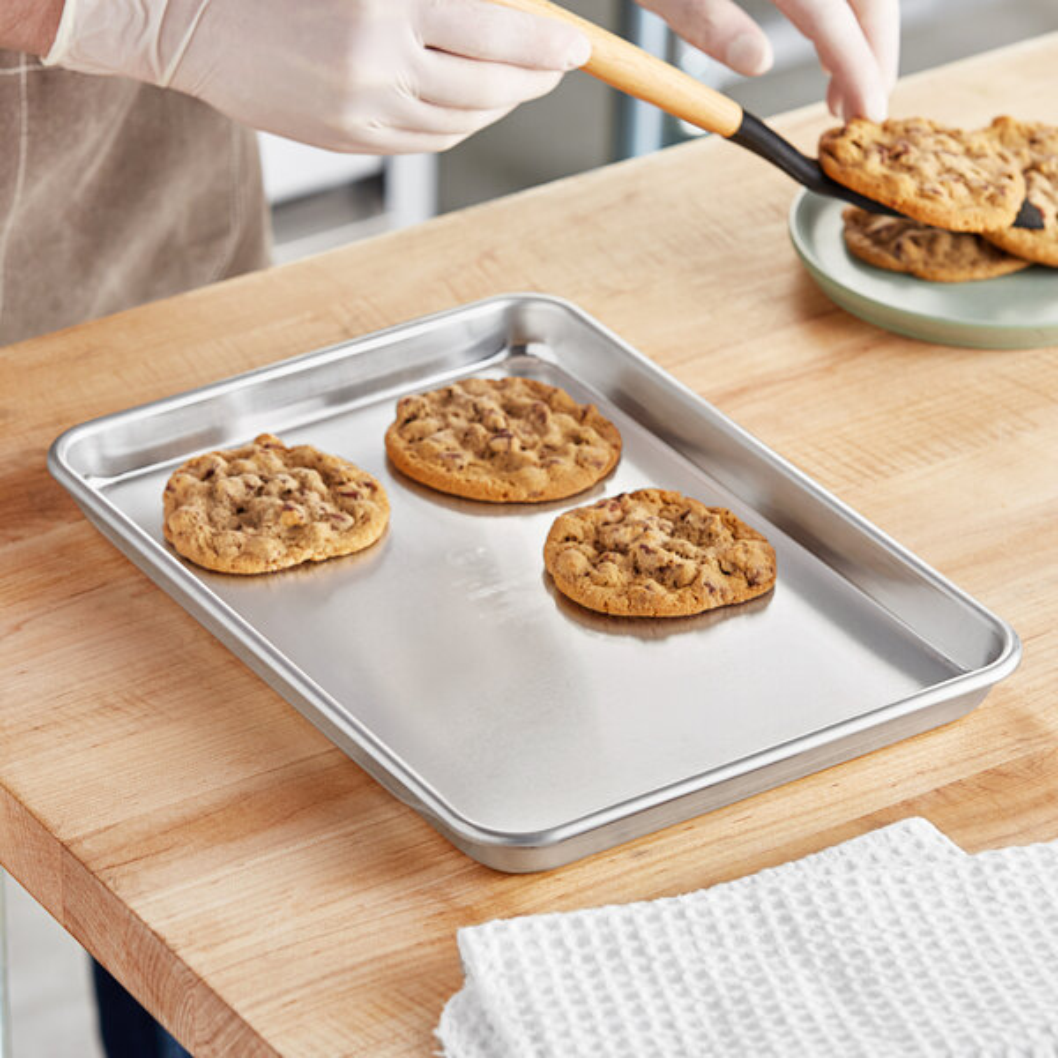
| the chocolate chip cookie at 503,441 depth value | 81 centimeters |
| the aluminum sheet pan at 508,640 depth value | 75 centimeters |
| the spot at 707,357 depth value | 88 centimeters |
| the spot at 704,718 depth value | 72 centimeters |
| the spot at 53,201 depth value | 99 centimeters |
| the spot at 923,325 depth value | 88 centimeters |
